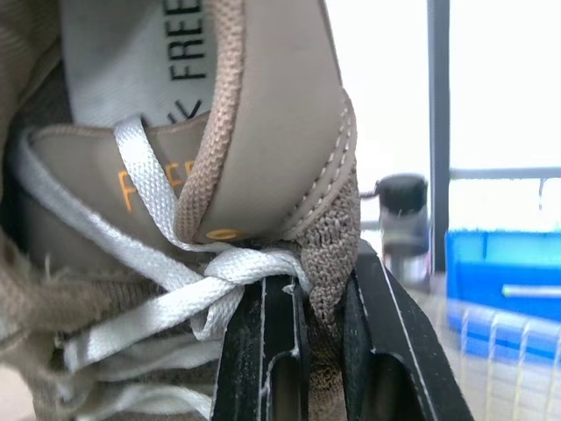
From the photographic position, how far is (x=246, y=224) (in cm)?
6.6

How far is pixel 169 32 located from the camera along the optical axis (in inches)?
3.46

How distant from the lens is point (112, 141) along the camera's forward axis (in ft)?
0.26

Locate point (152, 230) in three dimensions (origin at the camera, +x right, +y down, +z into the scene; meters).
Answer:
(-0.029, 0.004, 0.077)

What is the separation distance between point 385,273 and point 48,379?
0.08 metres

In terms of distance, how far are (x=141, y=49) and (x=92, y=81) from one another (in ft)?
0.05

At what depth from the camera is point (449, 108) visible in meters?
0.72

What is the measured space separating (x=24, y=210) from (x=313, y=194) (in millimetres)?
68

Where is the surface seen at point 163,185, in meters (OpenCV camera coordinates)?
(-0.026, -0.006, 0.076)

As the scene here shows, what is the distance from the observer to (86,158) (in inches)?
3.09

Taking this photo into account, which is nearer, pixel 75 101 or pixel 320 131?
pixel 320 131

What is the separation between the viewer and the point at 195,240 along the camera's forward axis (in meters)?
0.07

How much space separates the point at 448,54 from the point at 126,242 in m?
0.79

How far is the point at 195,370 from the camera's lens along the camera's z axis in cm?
9.2

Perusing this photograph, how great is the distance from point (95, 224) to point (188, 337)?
0.03 metres

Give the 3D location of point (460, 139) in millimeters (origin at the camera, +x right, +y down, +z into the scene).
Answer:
(409, -165, 764)

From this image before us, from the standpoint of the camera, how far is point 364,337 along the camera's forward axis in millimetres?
62

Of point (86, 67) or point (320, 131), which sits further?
point (86, 67)

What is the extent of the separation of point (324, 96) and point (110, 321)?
6.7 cm

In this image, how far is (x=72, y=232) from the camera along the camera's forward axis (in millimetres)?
79
